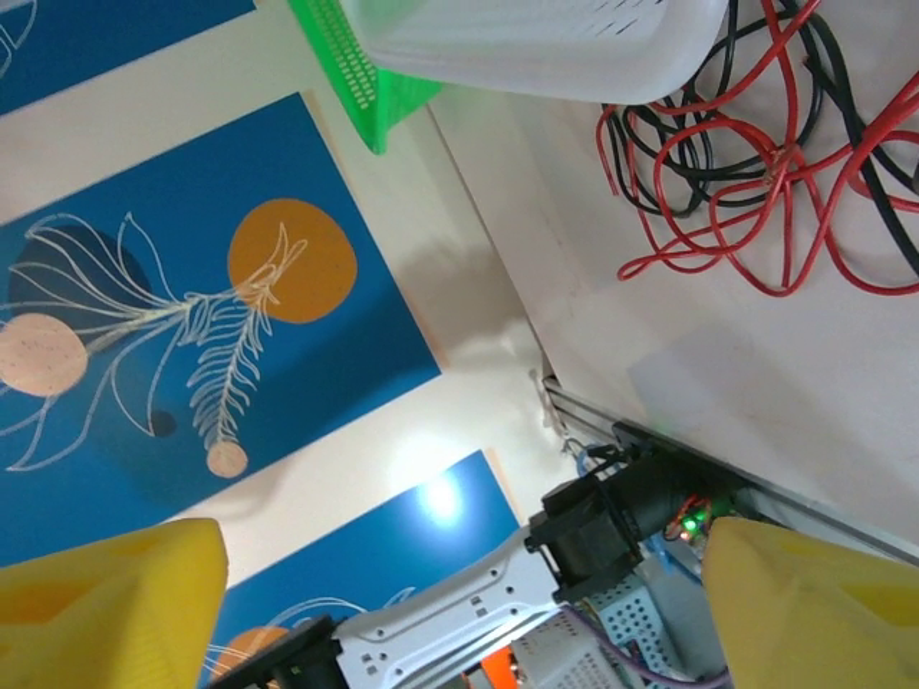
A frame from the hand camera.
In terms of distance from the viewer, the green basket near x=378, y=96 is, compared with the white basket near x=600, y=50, farther.
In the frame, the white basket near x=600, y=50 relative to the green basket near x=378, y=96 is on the right.
